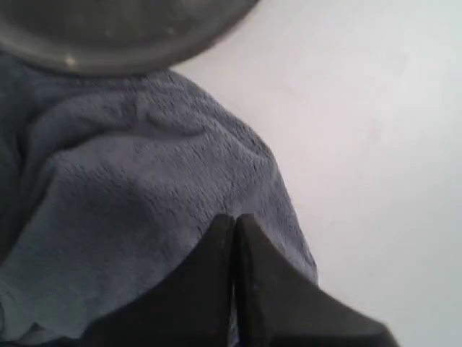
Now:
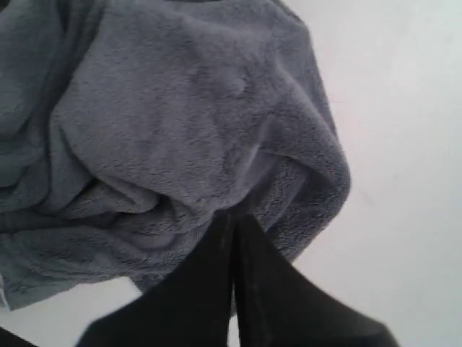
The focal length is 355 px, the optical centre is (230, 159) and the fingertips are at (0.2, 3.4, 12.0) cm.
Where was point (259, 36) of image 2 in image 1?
[218, 188]
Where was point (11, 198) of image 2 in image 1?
out of view
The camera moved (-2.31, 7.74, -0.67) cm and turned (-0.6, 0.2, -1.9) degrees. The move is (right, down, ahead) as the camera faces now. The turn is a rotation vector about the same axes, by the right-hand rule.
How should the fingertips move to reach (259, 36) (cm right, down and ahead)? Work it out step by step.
In image 1: (218, 188)
Lens distortion: small
Without the rotation = (218, 188) rotated by (0.6, -0.2, 1.9) degrees = (216, 184)
Parallax in y = 184 - 36 = 148 px
Pixels from centre = 184 - 159 = 25 px
Depth = (focal length · move down - pixels from centre · move ahead) / parallax = (355 · 7.74 - 25 · (-0.67)) / 148 = (2747.7 - (-16.75)) / 148 = 2764.45 / 148 = 18.7 cm
Right of the camera = (x - centre x) · depth / focal length = (259 - 230) · 18.7 / 355 = 1.5 cm
Down from the camera = (y - centre y) · depth / focal length = (36 - 159) · 18.7 / 355 = -6.5 cm
Offset = (right, down, depth) - fingertips = (1.5, -6.5, 18.7) - (0.2, 3.4, 12.0) = (1.3, -9.9, 6.7) cm
Is that point where the fingertips would close? no
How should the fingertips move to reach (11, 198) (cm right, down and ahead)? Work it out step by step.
In image 1: out of view, so can't triangulate
Depth by eye ≈ 22.2 cm
Right of the camera ≈ -13.5 cm
Down from the camera ≈ 2.4 cm
Offset = (right, down, depth) - fingertips = (-13.5, 2.4, 22.2) - (0.2, 3.4, 12.0) = (-13.7, -1.0, 10.2) cm
Is that point where the fingertips would close? no
